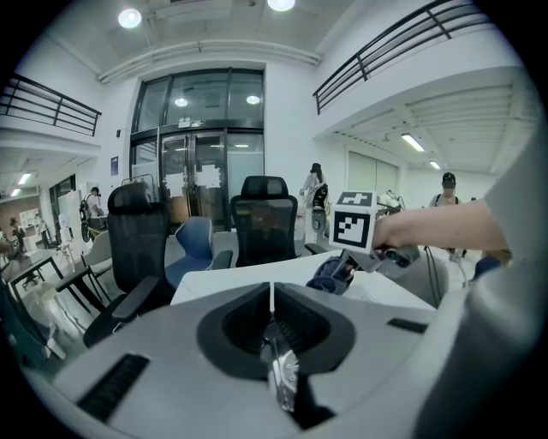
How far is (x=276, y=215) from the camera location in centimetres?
97.6

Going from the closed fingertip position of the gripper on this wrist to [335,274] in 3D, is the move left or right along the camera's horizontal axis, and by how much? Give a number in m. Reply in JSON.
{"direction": "right", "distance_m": 0.120}

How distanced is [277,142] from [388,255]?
3.151 meters

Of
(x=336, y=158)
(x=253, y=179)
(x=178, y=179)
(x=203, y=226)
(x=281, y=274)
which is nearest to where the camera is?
(x=281, y=274)

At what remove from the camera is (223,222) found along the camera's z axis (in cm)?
309.5

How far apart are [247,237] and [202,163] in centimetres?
266.2

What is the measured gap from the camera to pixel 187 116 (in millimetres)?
2280

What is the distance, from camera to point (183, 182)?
262.8 cm

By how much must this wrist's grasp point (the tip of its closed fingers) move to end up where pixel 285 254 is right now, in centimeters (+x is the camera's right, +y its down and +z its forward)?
(9.9, 22.0, 89.3)

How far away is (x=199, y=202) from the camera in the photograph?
2.837 m

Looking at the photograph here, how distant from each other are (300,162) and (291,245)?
2.560 m

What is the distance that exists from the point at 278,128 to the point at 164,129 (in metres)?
2.726

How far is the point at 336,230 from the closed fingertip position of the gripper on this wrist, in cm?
12.6

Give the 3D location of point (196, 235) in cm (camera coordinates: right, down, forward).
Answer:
(-68.2, 14.0, 106.7)

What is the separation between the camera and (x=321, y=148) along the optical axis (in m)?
2.986

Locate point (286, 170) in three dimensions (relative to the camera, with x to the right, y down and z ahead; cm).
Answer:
(33.5, -116.7, 290.9)

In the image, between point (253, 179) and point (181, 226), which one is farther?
point (181, 226)

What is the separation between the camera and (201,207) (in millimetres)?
2867

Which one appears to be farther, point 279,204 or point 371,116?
point 371,116

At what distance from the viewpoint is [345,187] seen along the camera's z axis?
3.424m

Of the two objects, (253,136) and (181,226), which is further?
(253,136)

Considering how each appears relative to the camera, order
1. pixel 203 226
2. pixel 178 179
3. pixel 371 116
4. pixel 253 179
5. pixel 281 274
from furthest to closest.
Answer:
pixel 178 179
pixel 371 116
pixel 203 226
pixel 253 179
pixel 281 274

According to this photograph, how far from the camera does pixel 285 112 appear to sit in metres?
2.583

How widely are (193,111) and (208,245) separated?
3403 mm

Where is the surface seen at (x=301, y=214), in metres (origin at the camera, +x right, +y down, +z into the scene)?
(0.626, -0.107, 2.678)

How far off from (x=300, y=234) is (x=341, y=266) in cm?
249.8

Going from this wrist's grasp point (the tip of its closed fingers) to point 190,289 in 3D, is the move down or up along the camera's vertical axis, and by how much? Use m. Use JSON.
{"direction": "down", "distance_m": 0.169}
